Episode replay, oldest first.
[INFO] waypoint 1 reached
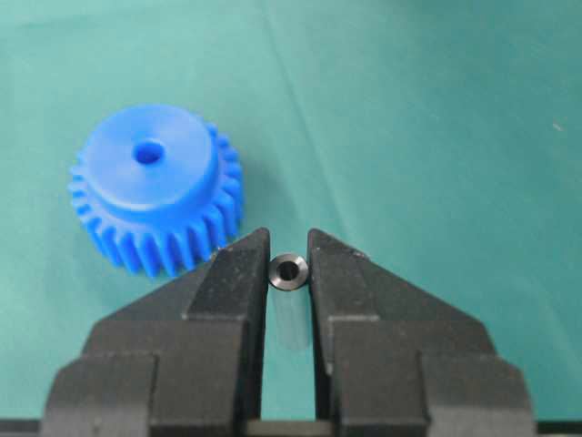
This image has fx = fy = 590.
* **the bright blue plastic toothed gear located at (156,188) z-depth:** 10.0 inches
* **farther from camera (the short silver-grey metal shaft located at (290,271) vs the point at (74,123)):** The point at (74,123)
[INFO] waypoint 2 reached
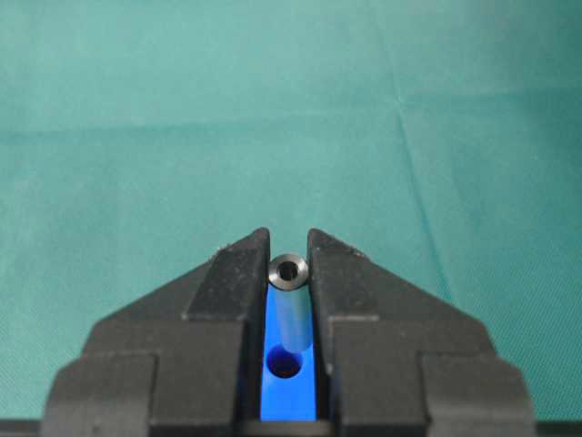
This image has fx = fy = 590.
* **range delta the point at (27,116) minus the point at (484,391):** 10.3 inches
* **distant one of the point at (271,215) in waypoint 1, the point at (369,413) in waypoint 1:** The point at (271,215) in waypoint 1
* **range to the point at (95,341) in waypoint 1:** 3.4 inches
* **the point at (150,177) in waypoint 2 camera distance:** 12.6 inches
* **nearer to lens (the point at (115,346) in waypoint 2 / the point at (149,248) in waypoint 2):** The point at (115,346) in waypoint 2
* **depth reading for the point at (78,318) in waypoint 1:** 10.6 inches
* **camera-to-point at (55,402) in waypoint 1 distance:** 3.1 inches
